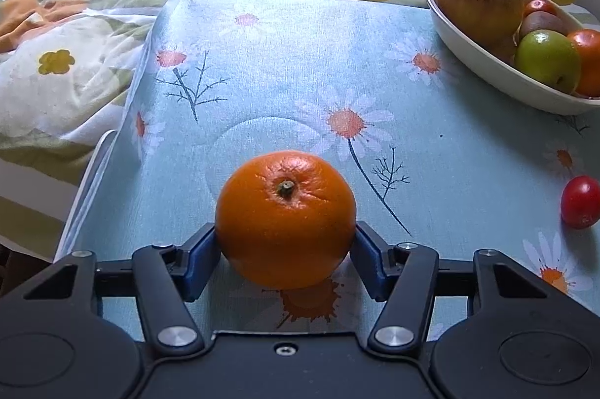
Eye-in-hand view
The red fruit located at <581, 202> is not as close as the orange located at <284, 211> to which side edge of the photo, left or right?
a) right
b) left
b
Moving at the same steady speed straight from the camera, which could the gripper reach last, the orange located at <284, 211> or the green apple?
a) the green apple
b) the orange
a
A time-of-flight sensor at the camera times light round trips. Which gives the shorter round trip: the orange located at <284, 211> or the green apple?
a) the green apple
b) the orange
b
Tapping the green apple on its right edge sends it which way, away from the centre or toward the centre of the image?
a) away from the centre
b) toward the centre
b
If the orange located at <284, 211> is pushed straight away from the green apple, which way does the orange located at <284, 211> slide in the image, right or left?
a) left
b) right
a
